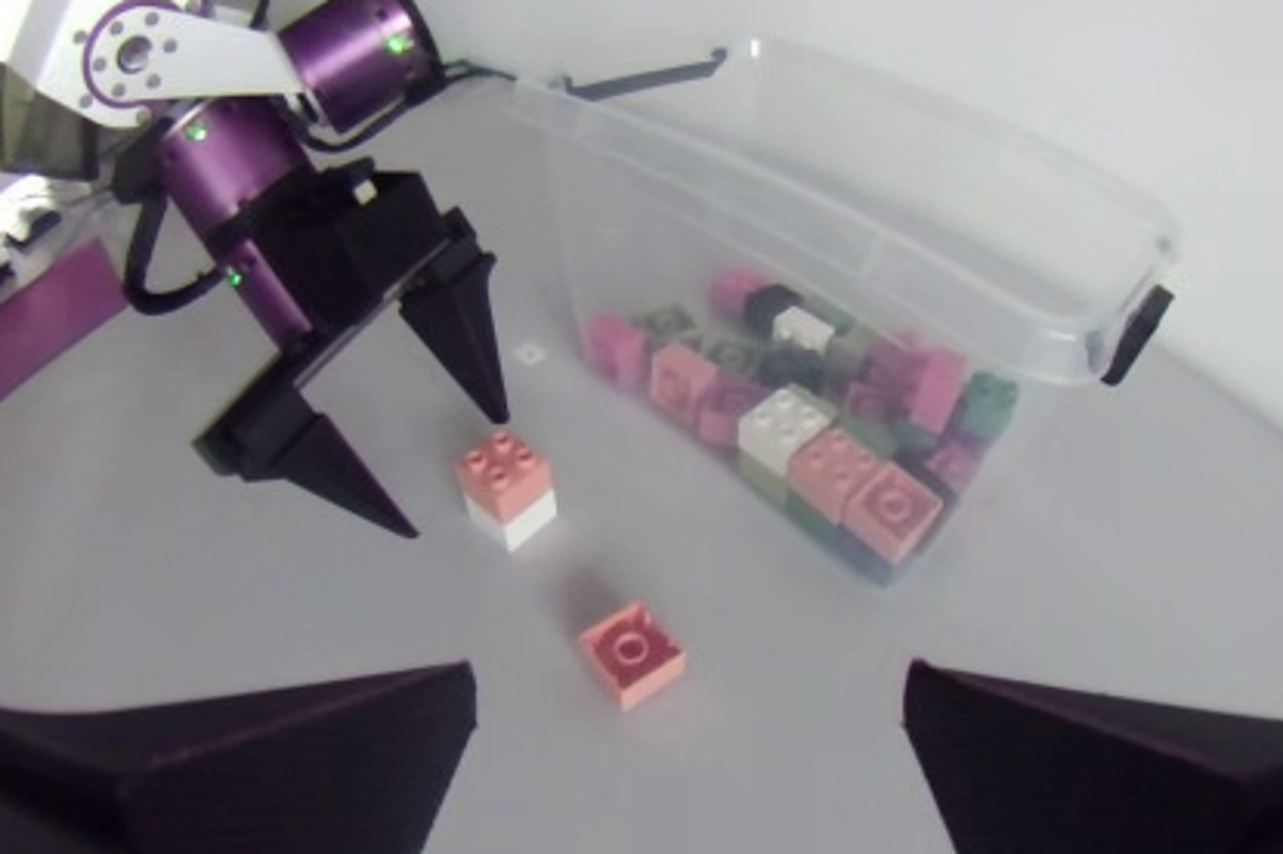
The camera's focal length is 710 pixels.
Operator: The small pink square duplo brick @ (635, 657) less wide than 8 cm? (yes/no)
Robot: yes
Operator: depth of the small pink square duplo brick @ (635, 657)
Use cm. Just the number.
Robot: 28.2
